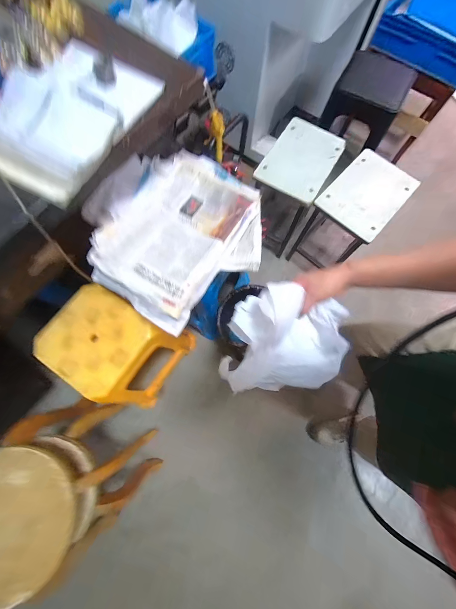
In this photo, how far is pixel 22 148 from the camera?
45.3cm

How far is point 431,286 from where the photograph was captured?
35.2 cm

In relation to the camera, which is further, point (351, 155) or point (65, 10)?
point (351, 155)

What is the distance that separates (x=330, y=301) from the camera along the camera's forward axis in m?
0.412

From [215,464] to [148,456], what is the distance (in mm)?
277

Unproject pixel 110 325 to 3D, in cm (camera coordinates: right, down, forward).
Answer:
(-34.9, 6.3, 70.3)

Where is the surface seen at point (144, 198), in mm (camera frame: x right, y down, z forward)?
(-226, -286, 644)

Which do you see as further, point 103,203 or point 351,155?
point 351,155

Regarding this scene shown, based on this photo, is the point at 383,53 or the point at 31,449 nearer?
the point at 31,449

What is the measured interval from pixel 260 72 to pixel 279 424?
5.456 feet

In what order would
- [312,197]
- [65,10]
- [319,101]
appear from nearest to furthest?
1. [65,10]
2. [312,197]
3. [319,101]

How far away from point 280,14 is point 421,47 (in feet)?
2.161

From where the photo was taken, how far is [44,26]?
1.787ft

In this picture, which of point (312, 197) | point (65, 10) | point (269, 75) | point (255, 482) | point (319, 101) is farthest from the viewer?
point (319, 101)

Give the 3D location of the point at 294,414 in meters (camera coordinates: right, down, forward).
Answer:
(0.304, 0.504, 1.093)

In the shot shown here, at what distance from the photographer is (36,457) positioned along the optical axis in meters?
0.522

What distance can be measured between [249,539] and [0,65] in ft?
4.891

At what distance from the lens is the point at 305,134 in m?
0.913

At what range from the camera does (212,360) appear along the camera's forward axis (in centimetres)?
121.2

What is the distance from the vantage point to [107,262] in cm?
57.9

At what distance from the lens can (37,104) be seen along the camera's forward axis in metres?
0.481

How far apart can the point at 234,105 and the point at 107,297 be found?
133.8 cm

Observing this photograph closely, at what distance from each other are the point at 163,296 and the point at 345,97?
1.115 m
